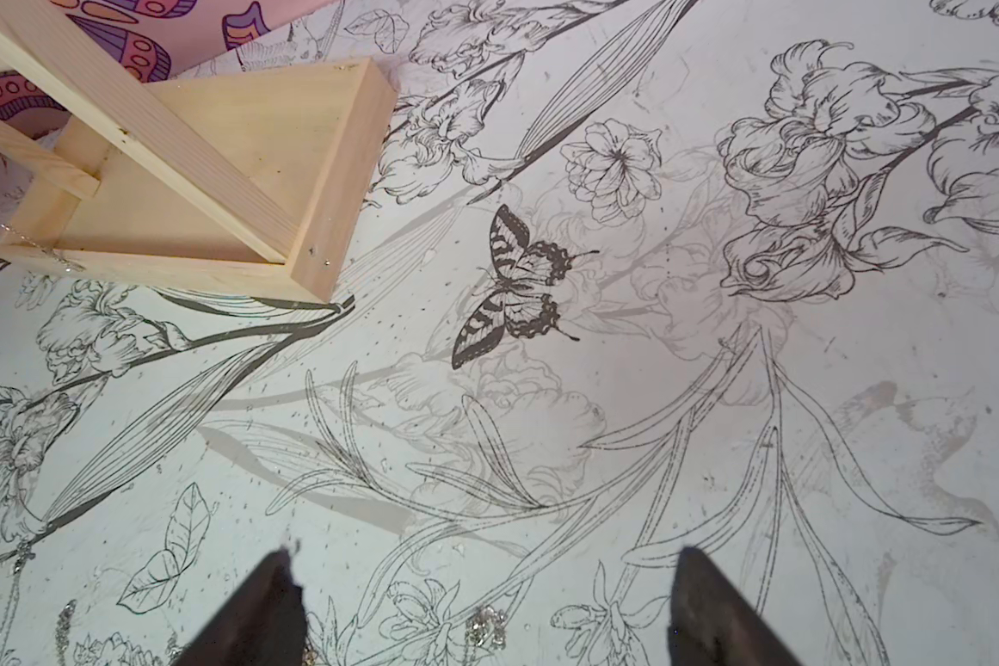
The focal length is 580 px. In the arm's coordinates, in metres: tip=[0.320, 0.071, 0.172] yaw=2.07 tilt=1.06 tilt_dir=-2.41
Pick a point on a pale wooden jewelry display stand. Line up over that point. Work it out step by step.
Pale wooden jewelry display stand: at (198, 181)
Spot straight below the gripper: (642, 618)
Offset right in the picture ≈ -0.169 m
Offset up in the picture ≈ 0.165 m
Picture right, in the arm's axes = (cos(yaw), sin(yaw)) = (cos(2.07), sin(2.07)) = (-0.479, 0.878)
Picture up, in the arm's axes = (-sin(yaw), cos(yaw)) = (-0.878, -0.479)
Move = offset right · picture right + offset up · picture up = -0.169 · (-0.479, 0.878) + 0.165 · (-0.878, -0.479) = (-0.064, -0.227) m
New position = tip + move = (0.320, 0.071) + (-0.064, -0.227) = (0.256, -0.156) m
Distance to move = √((-0.064)² + (-0.227)²) = 0.236 m
Lined up before the move (within 0.02 m)? 0.236 ≥ 0.02, so no
